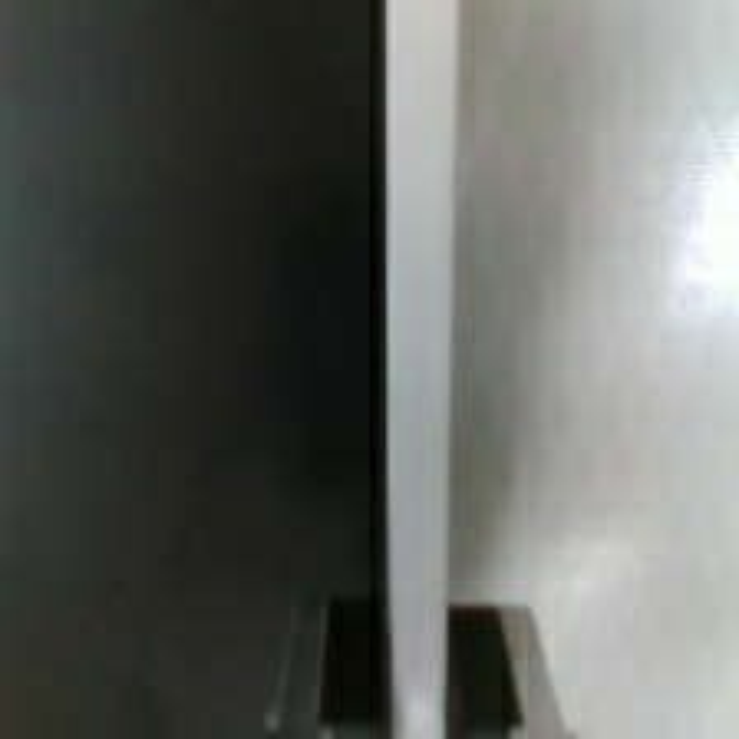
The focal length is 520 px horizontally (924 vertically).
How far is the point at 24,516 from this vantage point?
4.07 inches

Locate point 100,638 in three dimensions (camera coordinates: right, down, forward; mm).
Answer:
(-57, 32, 108)

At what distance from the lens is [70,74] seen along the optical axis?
9.1 cm

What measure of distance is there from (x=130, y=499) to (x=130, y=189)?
34 mm

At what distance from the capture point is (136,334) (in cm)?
9.8

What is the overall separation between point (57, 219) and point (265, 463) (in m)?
0.045

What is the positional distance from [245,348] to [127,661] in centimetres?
4.7

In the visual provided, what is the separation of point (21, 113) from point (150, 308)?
0.093ft

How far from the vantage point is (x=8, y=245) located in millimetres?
95

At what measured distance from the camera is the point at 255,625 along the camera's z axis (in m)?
0.108

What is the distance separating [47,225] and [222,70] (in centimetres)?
3.6

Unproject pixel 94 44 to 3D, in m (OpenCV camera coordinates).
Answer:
(-0.048, -0.031, 0.090)

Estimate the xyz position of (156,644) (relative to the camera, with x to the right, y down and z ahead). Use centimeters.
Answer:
(-4.5, 3.3, 10.8)

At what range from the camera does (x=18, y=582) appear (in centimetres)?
10.6

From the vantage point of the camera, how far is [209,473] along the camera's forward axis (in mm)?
102

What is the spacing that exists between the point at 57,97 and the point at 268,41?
37 millimetres

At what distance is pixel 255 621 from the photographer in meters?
0.108

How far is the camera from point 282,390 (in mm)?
100
